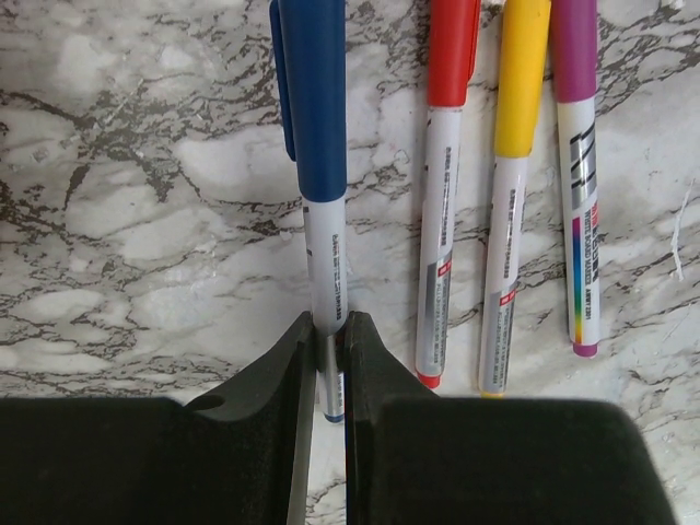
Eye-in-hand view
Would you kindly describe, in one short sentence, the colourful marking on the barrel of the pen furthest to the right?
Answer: It has a narrow rainbow-coloured strip running along the barrel.
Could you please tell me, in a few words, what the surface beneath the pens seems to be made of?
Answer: Marble or marble-effect material
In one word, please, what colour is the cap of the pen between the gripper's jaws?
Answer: Blue
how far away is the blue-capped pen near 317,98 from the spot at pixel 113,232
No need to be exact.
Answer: 3 inches.
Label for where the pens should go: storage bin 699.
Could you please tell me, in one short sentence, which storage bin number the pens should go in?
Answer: The pens should go in storage bin 699.
